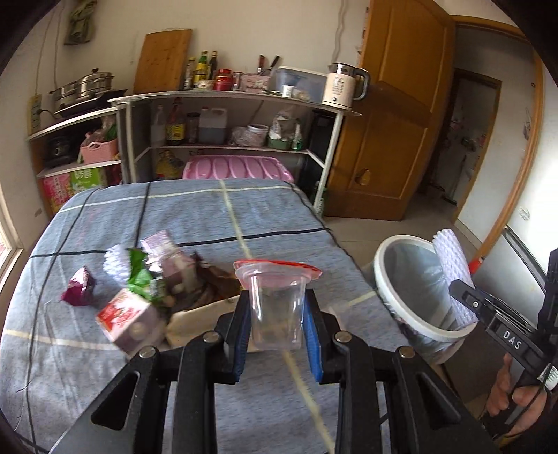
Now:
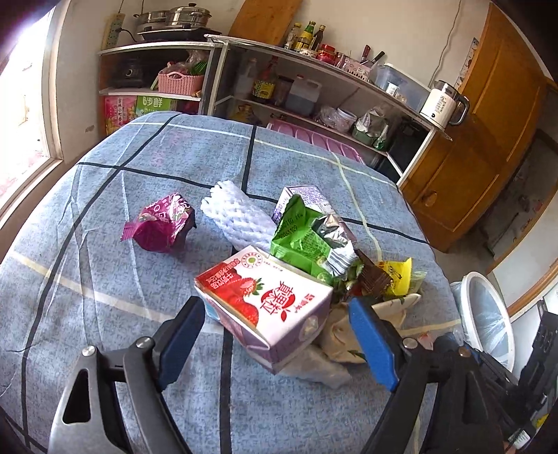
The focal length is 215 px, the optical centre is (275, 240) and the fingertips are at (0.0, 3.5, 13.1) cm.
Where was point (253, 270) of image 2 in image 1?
[122, 303]
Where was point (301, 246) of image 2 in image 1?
[138, 281]
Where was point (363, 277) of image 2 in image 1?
[218, 287]
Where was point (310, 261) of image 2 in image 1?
[141, 289]
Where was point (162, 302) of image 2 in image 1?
[90, 336]
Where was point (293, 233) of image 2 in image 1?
[138, 273]
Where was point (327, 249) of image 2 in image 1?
[151, 279]
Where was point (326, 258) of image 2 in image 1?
[149, 284]
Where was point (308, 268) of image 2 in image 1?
[142, 293]
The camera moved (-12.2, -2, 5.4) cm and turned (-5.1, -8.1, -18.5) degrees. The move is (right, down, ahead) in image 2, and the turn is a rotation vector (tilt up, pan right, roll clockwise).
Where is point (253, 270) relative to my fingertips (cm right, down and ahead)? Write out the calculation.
In image 1: (122, 303)
Lens distortion: too large to triangulate
Depth ≈ 13.5 cm
Right of the camera = (x − centre x) × depth / focal length = (253 − 275) × 13.5 / 215 = -1.4 cm
Down from the camera = (y − centre y) × depth / focal length = (270 − 240) × 13.5 / 215 = 1.9 cm
Offset = (right, down, depth) − fingertips = (-1.4, 1.9, 13.5) − (0.0, 3.5, 13.1) = (-1.4, -1.6, 0.4) cm
Between the fingers? maybe
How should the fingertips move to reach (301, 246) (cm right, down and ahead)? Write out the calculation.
In image 1: (138, 281)
Lens distortion: too large to triangulate
Depth ≈ 13.5 cm
Right of the camera = (x − centre x) × depth / focal length = (301 − 275) × 13.5 / 215 = 1.6 cm
Down from the camera = (y − centre y) × depth / focal length = (246 − 240) × 13.5 / 215 = 0.4 cm
Offset = (right, down, depth) − fingertips = (1.6, 0.4, 13.5) − (0.0, 3.5, 13.1) = (1.6, -3.1, 0.4) cm
Between the fingers? no
